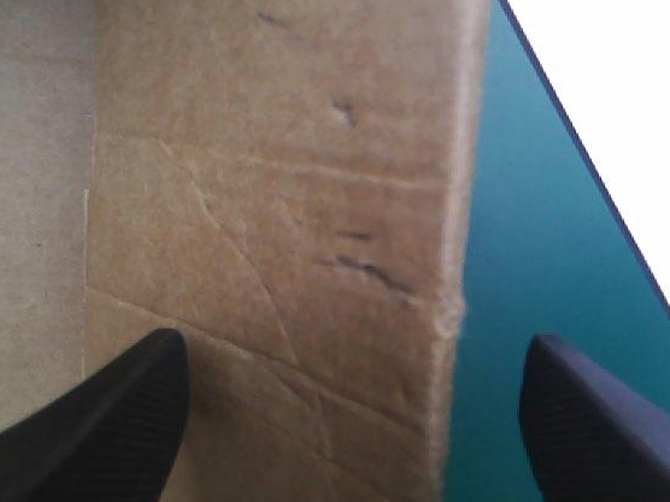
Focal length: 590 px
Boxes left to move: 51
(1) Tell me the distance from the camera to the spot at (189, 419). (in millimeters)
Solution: 134mm
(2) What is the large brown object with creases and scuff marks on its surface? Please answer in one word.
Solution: Box
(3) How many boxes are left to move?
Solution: There are 51 boxes left to move.
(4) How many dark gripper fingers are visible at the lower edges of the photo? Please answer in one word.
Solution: Two
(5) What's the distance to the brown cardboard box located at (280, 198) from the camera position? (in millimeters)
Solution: 109mm
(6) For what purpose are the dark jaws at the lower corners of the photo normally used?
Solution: Gripping and holding objects
